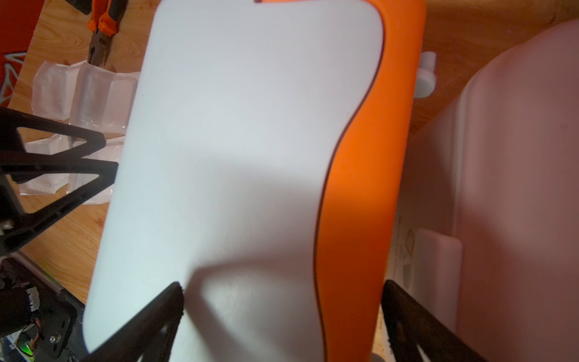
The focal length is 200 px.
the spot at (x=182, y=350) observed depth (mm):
93
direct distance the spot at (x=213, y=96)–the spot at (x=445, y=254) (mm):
122
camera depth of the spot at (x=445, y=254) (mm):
87
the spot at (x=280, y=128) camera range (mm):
83
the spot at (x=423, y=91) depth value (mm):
99
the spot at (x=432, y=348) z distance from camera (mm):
65
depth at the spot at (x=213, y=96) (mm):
94
